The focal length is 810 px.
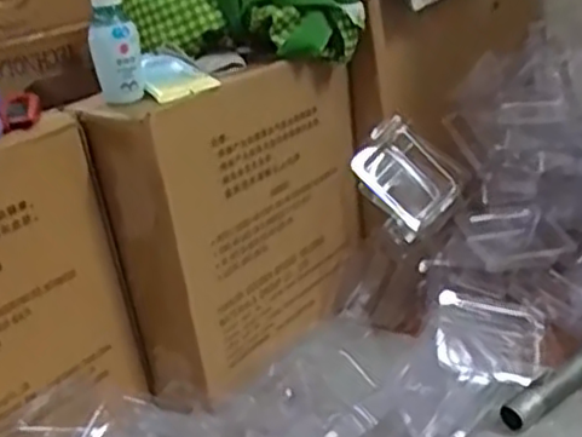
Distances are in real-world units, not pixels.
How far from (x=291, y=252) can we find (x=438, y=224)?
5.83 inches

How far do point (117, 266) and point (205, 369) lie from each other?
117 mm

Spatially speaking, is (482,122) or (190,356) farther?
(482,122)

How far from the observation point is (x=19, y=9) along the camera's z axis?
0.834 m

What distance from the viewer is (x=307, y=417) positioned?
670 millimetres

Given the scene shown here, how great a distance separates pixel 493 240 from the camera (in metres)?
0.779

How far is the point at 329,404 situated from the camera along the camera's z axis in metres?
0.684

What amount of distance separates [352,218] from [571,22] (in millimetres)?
415

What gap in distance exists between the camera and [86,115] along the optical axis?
2.190 feet

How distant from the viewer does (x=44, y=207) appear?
634mm

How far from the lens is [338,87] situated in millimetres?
827

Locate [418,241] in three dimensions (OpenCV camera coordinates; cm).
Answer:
(12.7, 2.4, 82.0)

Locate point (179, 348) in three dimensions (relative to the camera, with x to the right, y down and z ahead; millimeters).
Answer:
(-98, 114, 706)

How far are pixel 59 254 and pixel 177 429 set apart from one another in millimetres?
171

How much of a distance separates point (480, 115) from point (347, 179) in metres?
0.148

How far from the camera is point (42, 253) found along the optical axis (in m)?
0.641

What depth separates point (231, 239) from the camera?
28.34 inches

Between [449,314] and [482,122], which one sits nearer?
[449,314]

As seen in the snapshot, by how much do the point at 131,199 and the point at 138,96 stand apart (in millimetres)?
87

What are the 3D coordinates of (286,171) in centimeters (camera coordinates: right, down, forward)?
(-0.5, -4.4, 78.0)
